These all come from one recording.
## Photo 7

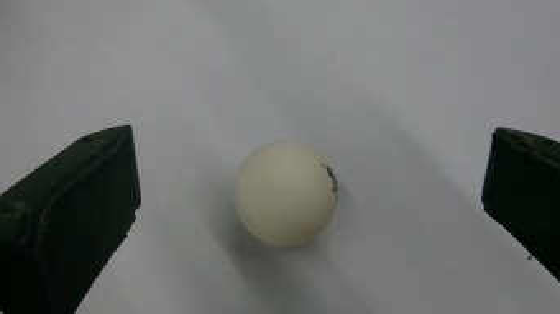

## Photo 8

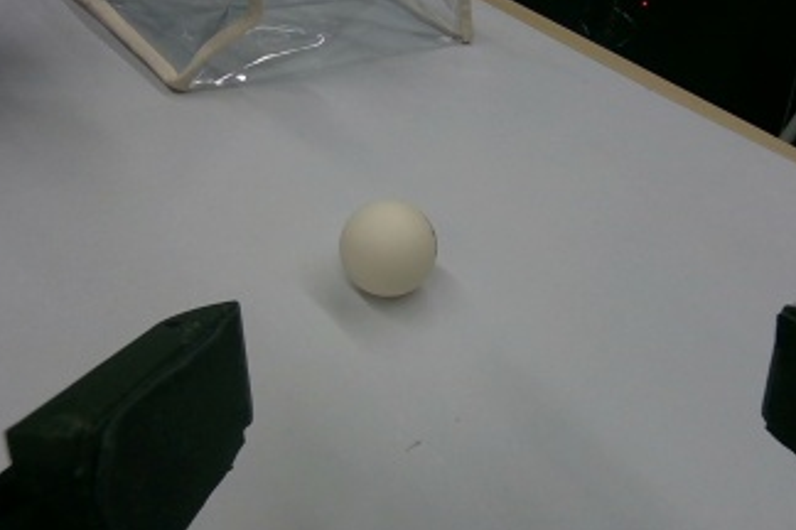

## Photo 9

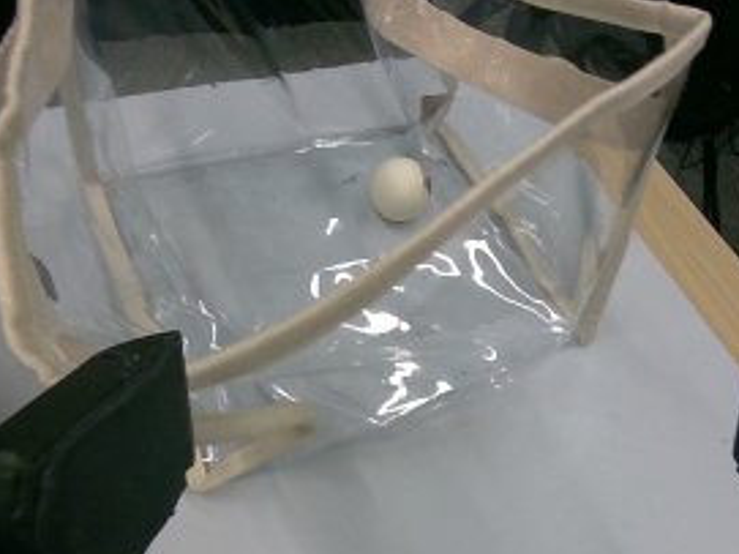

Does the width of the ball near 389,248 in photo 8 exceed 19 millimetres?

yes

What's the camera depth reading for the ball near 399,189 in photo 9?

Looks like 368 millimetres.

